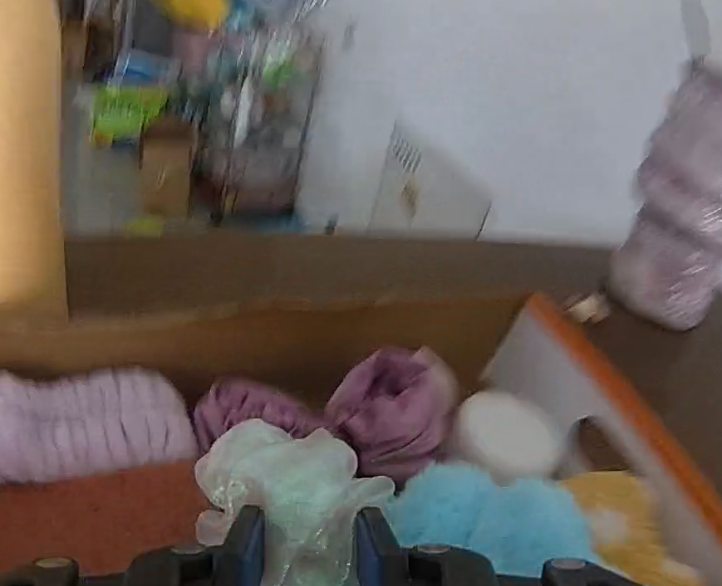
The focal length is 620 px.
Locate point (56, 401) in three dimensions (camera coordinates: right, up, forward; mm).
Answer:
(-130, -44, 241)

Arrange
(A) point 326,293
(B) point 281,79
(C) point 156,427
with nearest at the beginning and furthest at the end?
(C) point 156,427
(A) point 326,293
(B) point 281,79

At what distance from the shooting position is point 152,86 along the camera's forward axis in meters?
2.395

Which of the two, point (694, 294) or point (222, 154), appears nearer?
point (694, 294)

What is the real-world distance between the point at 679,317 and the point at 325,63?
1.571 meters

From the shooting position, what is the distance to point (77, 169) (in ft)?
7.400

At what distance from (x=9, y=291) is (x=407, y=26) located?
53.53 inches

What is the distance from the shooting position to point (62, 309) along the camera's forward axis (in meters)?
0.319

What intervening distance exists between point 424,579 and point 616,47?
38.42 inches

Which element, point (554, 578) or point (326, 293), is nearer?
point (554, 578)

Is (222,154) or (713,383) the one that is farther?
(222,154)

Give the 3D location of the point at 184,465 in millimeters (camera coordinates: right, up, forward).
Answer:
(-74, -71, 245)

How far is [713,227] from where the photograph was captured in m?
0.482

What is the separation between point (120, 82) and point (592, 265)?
93.78 inches

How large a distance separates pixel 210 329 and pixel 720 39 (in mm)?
754

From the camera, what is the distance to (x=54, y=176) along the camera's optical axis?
0.281m

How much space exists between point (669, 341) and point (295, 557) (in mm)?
495

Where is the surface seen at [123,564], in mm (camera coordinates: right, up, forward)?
(-86, -97, 198)

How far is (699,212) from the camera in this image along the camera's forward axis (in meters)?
0.484

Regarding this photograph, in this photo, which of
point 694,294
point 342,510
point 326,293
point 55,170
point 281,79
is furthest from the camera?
point 281,79

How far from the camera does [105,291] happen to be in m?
0.384

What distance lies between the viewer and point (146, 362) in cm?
27.4

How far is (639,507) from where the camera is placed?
24.9 centimetres
